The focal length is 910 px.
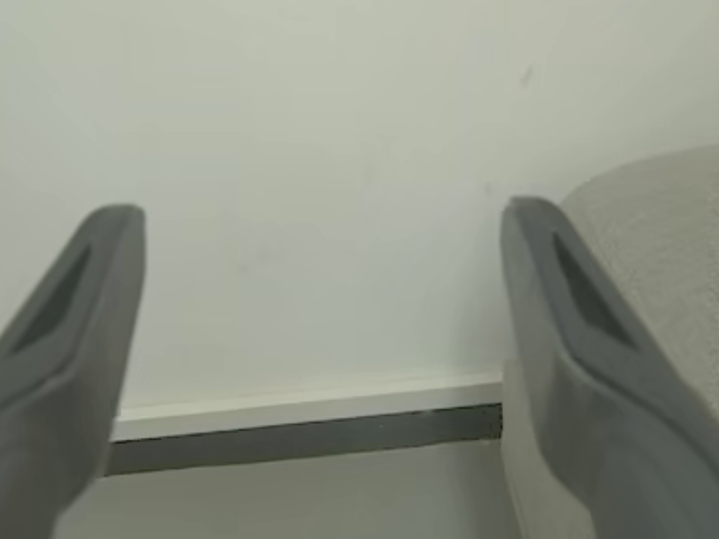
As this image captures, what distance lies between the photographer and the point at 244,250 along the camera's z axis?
708mm

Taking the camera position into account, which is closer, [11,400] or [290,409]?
[11,400]

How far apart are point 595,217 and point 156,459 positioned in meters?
0.465

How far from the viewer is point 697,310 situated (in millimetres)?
433

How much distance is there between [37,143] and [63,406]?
609mm

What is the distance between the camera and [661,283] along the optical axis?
45.9cm

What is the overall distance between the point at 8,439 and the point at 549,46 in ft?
1.977

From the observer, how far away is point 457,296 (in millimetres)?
739

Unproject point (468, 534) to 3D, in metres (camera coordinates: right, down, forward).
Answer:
(0.089, 0.213, 0.742)

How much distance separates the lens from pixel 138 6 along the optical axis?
1.999 ft

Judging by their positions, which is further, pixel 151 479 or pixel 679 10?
pixel 151 479

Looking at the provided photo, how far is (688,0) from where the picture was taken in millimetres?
623

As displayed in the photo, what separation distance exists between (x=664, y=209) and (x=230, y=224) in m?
0.331

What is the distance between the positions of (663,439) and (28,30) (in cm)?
61.7

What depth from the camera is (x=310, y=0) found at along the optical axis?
2.011ft

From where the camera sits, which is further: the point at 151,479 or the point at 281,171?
the point at 151,479

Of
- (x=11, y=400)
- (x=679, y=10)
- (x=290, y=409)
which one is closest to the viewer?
(x=11, y=400)

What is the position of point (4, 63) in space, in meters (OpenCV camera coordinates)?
(-0.249, -0.145, 0.625)

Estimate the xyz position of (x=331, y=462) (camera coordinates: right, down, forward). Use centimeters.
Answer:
(-2.5, 17.2, 81.7)

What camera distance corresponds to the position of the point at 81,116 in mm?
647

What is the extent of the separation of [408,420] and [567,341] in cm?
71.0

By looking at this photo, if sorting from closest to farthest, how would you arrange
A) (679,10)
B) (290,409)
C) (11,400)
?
(11,400) < (679,10) < (290,409)

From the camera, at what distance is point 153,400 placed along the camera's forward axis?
2.556 feet
